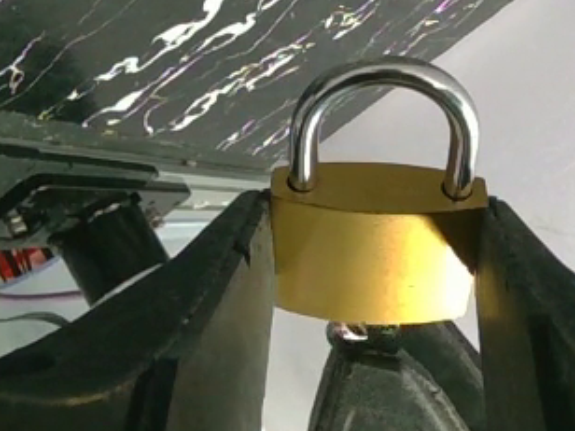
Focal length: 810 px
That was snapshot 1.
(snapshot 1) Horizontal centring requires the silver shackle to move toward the left.
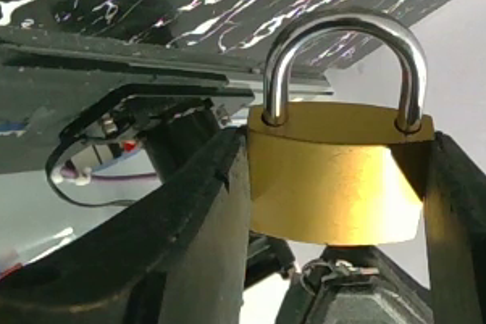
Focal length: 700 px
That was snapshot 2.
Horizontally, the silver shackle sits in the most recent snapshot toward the right.
